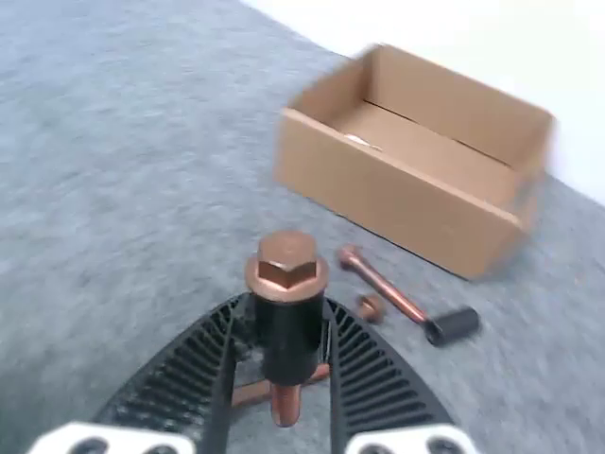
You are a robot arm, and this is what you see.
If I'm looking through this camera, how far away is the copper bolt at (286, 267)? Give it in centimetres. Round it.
10

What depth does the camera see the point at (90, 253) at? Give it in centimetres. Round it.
28

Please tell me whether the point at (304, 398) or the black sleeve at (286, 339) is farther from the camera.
point at (304, 398)

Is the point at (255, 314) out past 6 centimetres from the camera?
yes

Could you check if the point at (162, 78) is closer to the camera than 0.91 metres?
yes

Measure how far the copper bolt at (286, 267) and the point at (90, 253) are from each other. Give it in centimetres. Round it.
23

